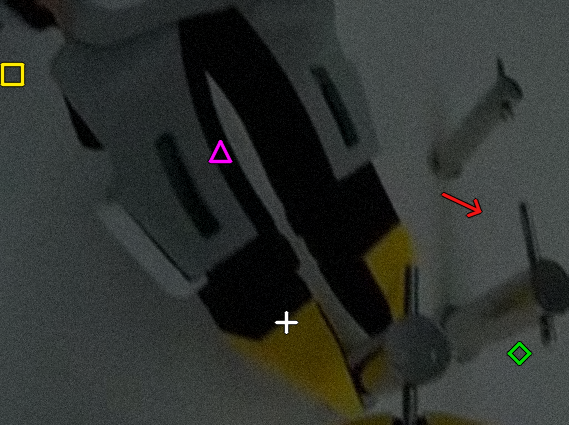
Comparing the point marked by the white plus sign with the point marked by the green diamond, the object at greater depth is the point marked by the green diamond.
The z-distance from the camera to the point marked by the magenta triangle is 4.5 inches.
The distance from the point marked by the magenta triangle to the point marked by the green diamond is 6.3 inches.
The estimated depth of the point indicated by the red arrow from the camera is 8.6 inches.
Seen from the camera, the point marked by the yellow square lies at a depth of 7.9 inches.
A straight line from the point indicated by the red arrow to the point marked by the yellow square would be 9.7 inches long.
